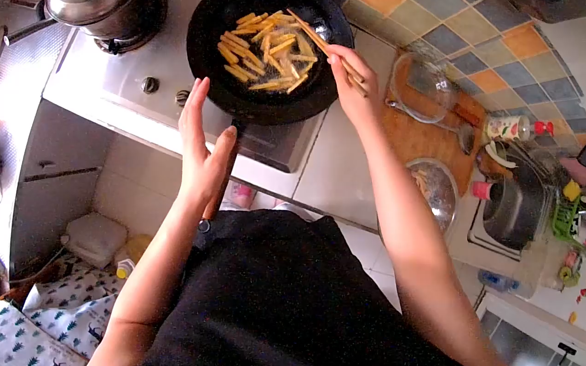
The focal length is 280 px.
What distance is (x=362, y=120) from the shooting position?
406mm

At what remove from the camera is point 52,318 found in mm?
548

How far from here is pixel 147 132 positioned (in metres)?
0.622

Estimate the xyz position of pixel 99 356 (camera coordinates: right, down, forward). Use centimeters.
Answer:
(-20.3, 20.0, 21.2)

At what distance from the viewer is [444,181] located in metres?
0.678

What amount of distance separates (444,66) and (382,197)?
0.523 meters

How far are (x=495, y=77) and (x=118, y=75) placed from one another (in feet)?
3.317

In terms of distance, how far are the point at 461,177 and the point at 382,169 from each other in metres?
0.565

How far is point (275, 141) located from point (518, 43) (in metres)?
0.643

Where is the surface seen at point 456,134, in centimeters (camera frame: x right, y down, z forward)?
(48.6, -13.2, 72.6)

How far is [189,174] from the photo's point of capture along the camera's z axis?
1.139 ft

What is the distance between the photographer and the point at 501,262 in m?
1.980

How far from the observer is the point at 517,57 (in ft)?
1.512

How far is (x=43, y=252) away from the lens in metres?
0.677

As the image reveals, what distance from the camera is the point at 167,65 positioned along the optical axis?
58.6 centimetres

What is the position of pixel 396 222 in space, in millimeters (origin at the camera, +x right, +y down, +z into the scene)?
(149, 58, 388)
